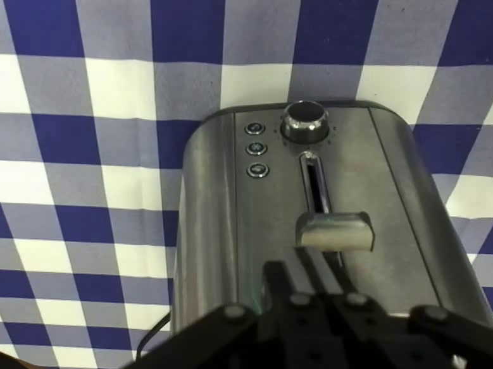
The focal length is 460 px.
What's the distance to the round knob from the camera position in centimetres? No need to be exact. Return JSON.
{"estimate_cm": 26}
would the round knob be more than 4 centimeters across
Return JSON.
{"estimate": false}
